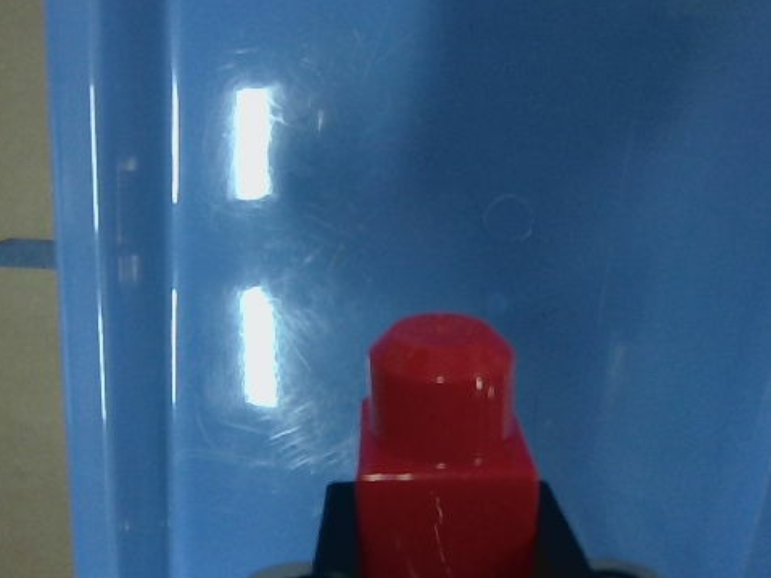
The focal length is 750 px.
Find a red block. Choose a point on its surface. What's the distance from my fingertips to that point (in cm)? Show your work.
Where the fingertips would meet: at (437, 526), depth ≈ 16.0 cm
Red block: at (448, 480), depth ≈ 13.0 cm
Ahead = object depth - fingertip depth = 13.0 - 16.0 = -3.0 cm
Right of the fingertips ≈ 0.0 cm
Down from the fingertips ≈ -1.9 cm
Straight-line distance = √(ahead² + right² + down²) = √((-3.0)² + 0.0² + (-1.9)²) = 3.6 cm
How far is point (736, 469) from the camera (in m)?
0.266
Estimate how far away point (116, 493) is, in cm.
23.3
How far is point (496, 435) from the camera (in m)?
0.136
